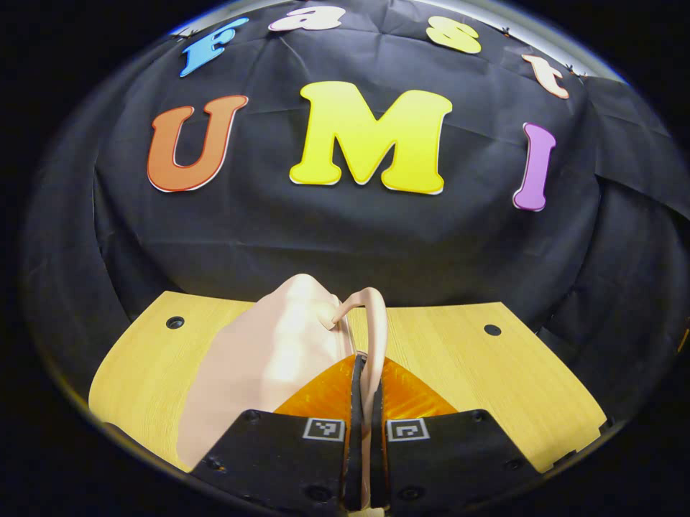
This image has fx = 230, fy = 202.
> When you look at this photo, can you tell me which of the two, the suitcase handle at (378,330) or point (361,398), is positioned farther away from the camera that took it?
the suitcase handle at (378,330)
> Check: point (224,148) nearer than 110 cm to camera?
yes
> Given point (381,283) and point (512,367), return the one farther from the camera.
point (381,283)
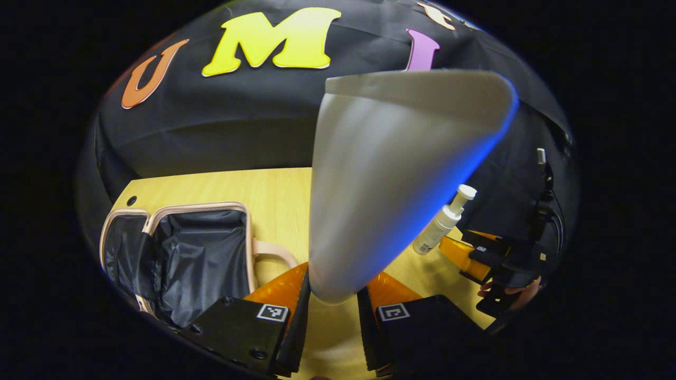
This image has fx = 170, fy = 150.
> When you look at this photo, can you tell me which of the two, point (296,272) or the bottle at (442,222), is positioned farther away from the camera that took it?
the bottle at (442,222)
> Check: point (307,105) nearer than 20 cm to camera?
no
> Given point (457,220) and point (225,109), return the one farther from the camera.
point (225,109)
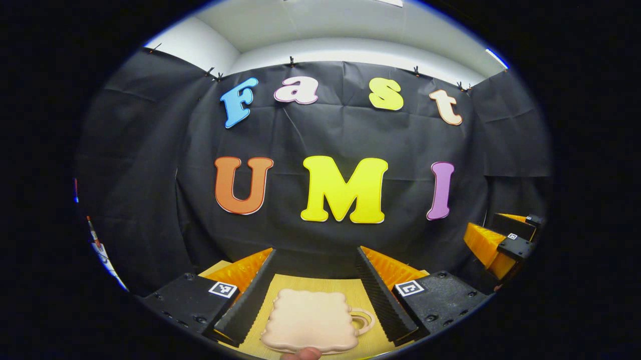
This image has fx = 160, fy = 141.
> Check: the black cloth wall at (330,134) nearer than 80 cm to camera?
yes
